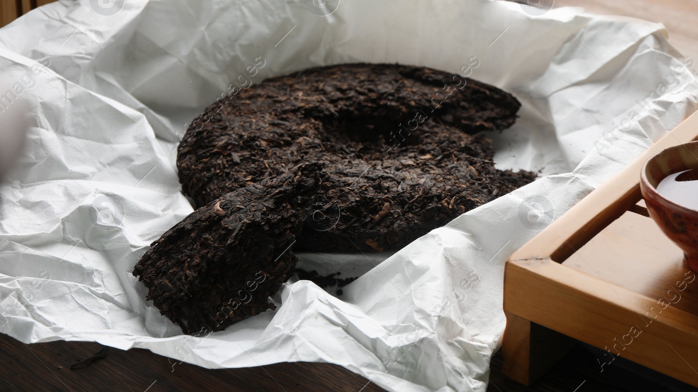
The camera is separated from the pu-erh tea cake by 567 millimetres.
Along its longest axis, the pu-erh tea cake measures 196 millimetres.
